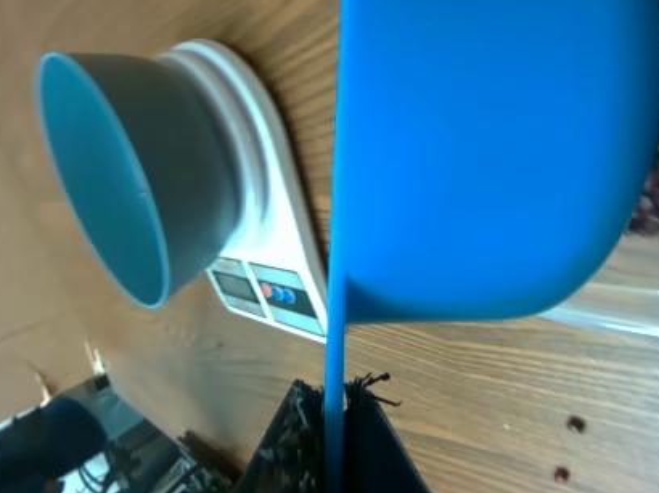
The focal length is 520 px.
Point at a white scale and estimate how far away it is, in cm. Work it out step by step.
Location: (269, 278)
Edge pixels: (213, 42), (279, 328)
Apparent size = √((279 - 213)² + (328 - 42)²) = 294 px
Real size ≈ 21.6 cm
Distance from the camera = focal length · real size / apparent size = 520 · 21.6 / 294 = 38.2 cm
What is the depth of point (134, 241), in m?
0.394
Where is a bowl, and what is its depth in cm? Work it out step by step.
Location: (129, 121)
Edge pixels: (94, 54), (194, 275)
Apparent size = √((194 - 94)² + (275 - 54)²) = 243 px
Real size ≈ 13.5 cm
Distance from the camera = focal length · real size / apparent size = 520 · 13.5 / 243 = 28.9 cm
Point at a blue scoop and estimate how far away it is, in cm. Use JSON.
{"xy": [500, 48], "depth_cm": 8.7}
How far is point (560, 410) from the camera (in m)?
0.258
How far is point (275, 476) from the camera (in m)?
0.062
